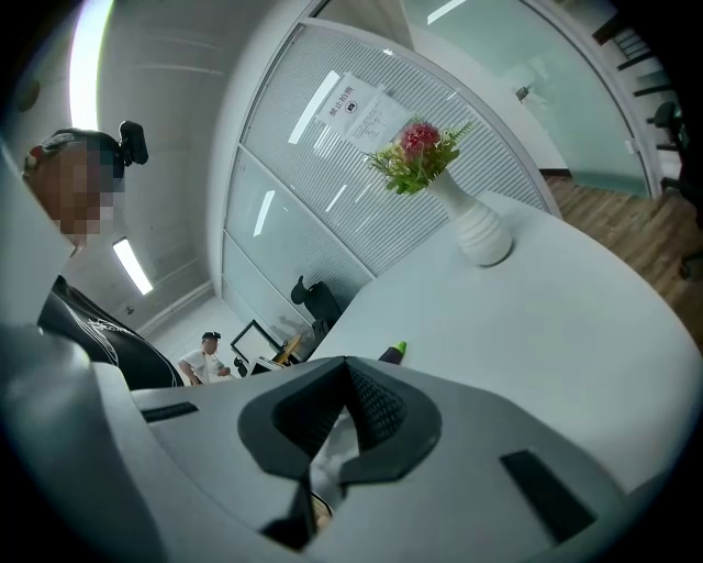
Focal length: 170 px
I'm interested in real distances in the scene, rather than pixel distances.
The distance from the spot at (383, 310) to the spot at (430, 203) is 63.5 centimeters.
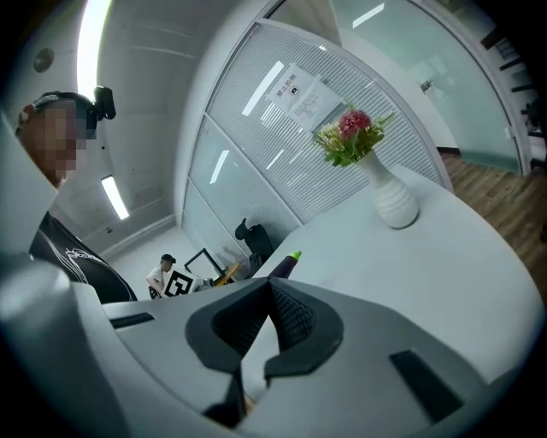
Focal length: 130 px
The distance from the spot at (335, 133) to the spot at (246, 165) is 110.9 centimeters.
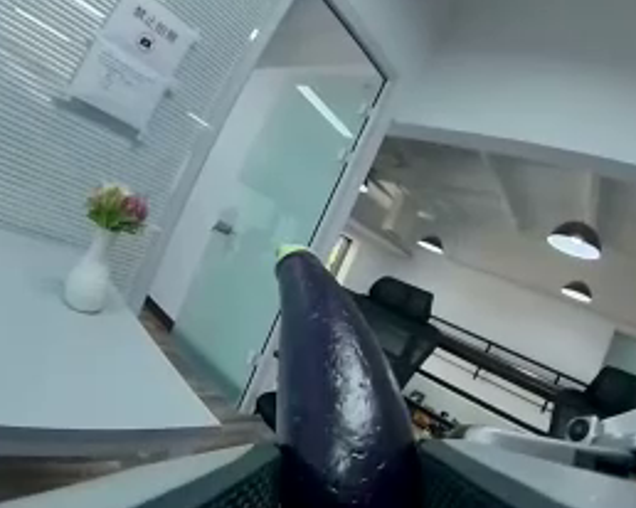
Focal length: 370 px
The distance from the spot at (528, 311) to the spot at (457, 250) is 169.5 centimeters.
